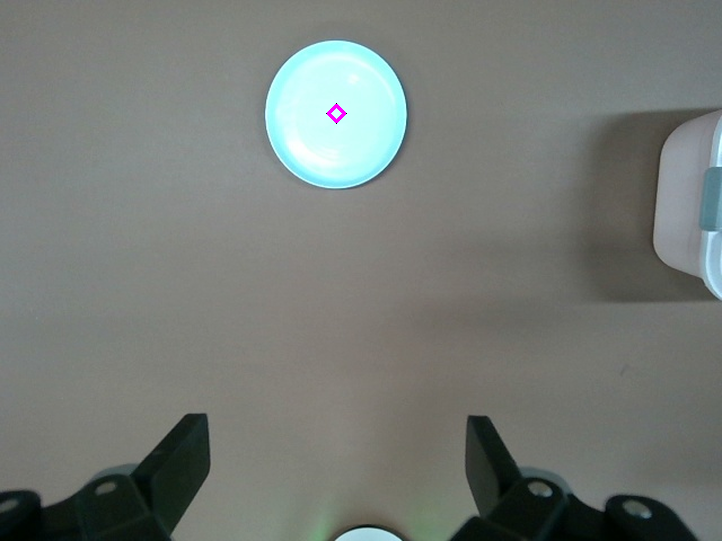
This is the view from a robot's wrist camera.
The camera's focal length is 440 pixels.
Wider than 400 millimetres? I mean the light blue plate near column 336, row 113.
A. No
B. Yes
A
